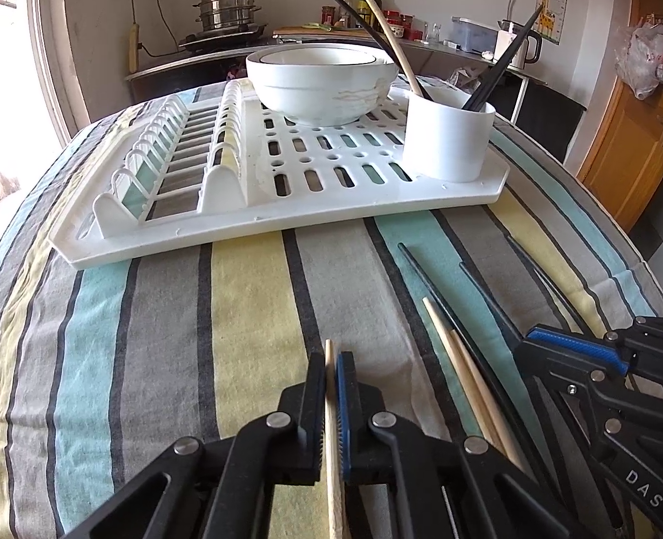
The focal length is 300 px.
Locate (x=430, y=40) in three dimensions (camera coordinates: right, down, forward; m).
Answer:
(0.489, -1.133, 1.087)

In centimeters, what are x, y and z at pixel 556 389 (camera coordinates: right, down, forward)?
(10.3, 5.3, 9.9)

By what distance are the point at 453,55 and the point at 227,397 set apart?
133.0 cm

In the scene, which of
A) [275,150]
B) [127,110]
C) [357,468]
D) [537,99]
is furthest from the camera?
[537,99]

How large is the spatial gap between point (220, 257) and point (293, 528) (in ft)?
0.475

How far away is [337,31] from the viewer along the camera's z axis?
2.824 feet

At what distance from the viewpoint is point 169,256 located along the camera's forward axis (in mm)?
166

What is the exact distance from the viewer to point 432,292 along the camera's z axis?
0.154m

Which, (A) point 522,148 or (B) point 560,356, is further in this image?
(A) point 522,148

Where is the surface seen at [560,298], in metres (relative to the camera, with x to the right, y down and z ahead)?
(0.154, 0.017, 0.156)

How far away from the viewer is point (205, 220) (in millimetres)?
171

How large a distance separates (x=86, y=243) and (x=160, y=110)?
0.192 m

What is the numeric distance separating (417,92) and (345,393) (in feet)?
0.668

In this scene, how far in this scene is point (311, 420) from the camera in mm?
79

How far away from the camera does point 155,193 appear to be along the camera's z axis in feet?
0.651

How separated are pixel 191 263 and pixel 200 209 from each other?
36 millimetres

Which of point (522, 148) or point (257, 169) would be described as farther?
point (522, 148)

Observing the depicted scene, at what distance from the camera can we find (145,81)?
0.939 meters

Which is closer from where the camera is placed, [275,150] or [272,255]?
[272,255]

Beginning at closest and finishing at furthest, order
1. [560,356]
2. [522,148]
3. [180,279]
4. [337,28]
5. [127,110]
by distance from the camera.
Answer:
1. [560,356]
2. [180,279]
3. [522,148]
4. [127,110]
5. [337,28]

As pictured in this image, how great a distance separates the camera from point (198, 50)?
866 mm

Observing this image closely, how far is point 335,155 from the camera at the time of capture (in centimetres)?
23.7

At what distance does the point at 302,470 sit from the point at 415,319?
9.8 centimetres
